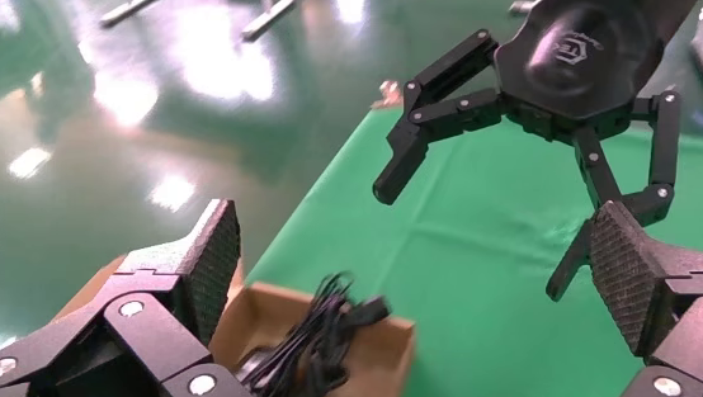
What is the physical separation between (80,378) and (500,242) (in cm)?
61.0

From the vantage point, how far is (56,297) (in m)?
1.691

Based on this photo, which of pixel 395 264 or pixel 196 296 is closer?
pixel 196 296

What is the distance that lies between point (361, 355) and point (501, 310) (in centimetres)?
16.0

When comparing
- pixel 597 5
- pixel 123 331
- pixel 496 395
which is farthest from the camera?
pixel 496 395

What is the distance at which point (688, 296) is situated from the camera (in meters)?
0.109

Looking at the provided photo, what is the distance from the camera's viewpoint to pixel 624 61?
0.862 ft

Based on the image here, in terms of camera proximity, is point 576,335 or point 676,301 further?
point 576,335

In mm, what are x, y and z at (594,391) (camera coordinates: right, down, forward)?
(230, 183, 511)

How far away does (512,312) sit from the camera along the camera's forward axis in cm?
58.8

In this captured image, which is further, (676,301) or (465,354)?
(465,354)

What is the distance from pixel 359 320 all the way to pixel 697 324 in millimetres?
443

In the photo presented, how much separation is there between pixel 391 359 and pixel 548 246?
24.1 cm

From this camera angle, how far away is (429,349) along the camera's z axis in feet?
1.856

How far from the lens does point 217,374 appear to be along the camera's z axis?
0.293ft

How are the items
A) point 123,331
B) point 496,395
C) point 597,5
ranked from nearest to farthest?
point 123,331 → point 597,5 → point 496,395

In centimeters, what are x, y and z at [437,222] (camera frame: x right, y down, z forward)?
(11.0, 3.0, 69.8)

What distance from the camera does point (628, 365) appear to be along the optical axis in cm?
52.4

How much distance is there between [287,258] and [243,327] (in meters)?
0.124

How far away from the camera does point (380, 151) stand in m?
0.817

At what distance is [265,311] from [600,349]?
1.135 ft

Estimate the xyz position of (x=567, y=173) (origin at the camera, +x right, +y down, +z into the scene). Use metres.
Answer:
(0.298, -0.035, 0.743)

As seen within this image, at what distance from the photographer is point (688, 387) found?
0.081 meters
